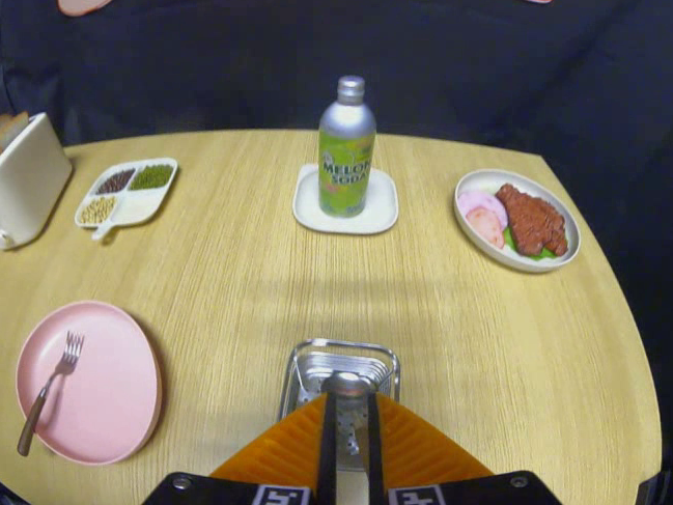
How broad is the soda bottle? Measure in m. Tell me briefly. roughly 0.058 m
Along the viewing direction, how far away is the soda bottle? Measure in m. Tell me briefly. 0.334 m, roughly.
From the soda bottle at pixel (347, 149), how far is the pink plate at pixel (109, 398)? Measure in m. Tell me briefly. Around 0.386 m.
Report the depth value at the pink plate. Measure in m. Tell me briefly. It's about 0.248 m away.
